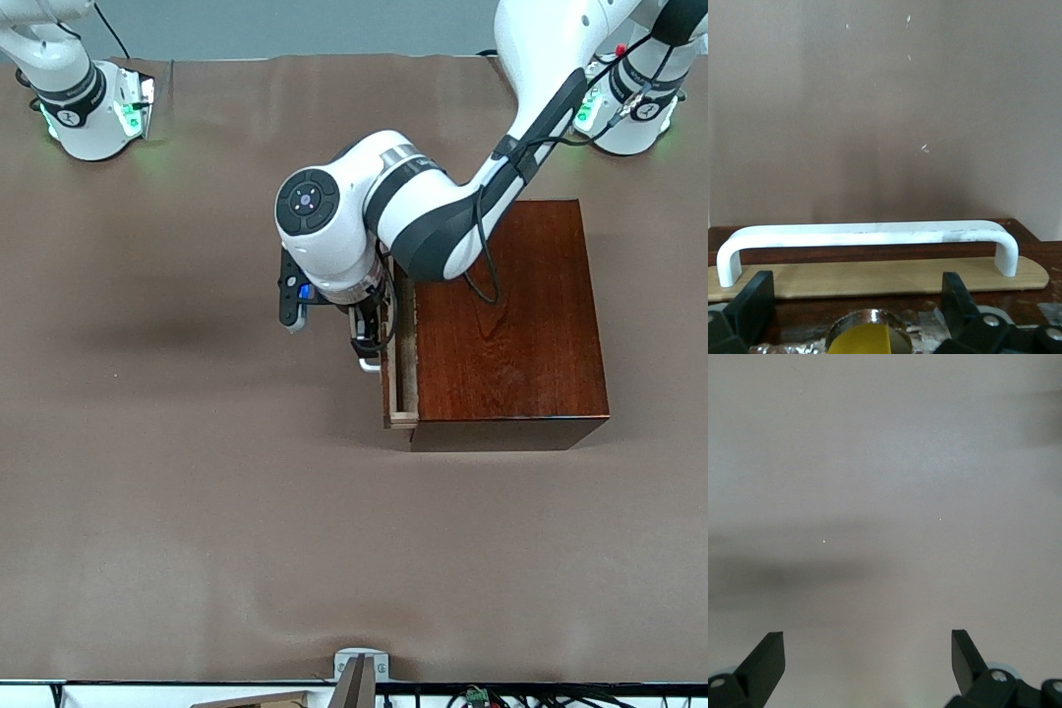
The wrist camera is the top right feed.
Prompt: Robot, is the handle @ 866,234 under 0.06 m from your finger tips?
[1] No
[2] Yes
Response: [2]

